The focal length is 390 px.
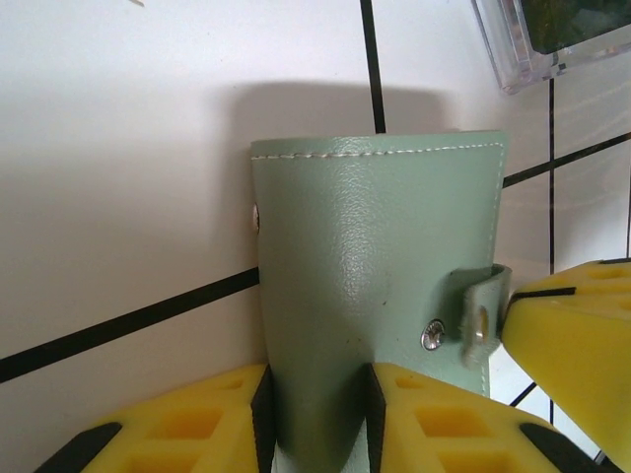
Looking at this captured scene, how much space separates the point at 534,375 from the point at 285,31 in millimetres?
105

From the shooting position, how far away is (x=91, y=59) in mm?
65

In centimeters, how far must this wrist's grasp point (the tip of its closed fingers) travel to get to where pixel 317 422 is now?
1.2

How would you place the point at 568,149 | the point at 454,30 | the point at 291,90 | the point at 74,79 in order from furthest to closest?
the point at 568,149
the point at 454,30
the point at 291,90
the point at 74,79

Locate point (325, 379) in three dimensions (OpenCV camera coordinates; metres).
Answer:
(0.003, 0.029, 0.081)

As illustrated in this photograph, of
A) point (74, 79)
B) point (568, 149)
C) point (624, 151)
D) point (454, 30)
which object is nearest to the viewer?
point (74, 79)

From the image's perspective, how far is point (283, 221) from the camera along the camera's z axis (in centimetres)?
7.5

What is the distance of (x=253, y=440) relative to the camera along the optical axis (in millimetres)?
71

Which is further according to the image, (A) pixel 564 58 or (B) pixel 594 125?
(B) pixel 594 125

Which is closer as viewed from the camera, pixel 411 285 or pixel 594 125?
pixel 411 285

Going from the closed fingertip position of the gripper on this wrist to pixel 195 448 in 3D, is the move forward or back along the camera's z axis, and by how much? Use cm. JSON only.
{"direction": "back", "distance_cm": 3.6}

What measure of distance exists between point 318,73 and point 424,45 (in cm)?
4.0

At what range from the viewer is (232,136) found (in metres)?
0.081

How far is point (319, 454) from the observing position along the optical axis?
0.275 ft

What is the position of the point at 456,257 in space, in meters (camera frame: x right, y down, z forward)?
(0.036, 0.005, 0.097)

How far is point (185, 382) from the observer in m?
0.082

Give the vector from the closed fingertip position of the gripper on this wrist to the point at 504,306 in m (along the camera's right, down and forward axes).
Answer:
(0.053, -0.015, 0.017)

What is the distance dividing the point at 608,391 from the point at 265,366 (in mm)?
76

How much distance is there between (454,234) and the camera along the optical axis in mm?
95

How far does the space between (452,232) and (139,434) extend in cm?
7.7

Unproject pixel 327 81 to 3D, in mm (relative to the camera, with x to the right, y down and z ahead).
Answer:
(3, -38, 93)

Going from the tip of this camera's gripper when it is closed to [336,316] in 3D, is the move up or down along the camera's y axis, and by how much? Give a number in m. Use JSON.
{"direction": "up", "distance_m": 0.018}

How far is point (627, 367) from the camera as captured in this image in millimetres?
82

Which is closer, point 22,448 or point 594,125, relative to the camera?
point 22,448

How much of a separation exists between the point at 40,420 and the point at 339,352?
5.5 centimetres

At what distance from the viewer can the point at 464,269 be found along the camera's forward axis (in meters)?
0.100
